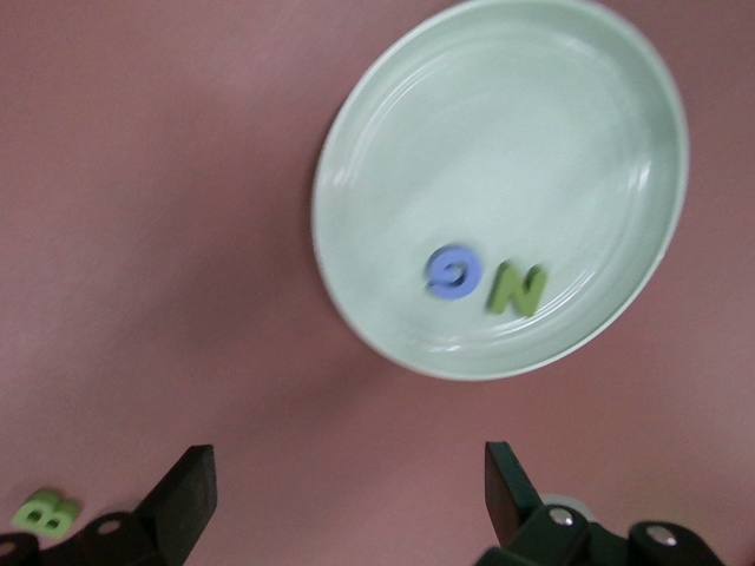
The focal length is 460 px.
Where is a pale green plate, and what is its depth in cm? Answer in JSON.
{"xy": [509, 131], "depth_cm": 23.9}
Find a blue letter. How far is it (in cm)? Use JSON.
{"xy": [450, 270], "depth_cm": 26.2}
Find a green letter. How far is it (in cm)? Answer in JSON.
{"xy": [516, 285], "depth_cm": 27.0}
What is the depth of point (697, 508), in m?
0.396
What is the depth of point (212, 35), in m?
0.206
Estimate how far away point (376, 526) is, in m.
0.345
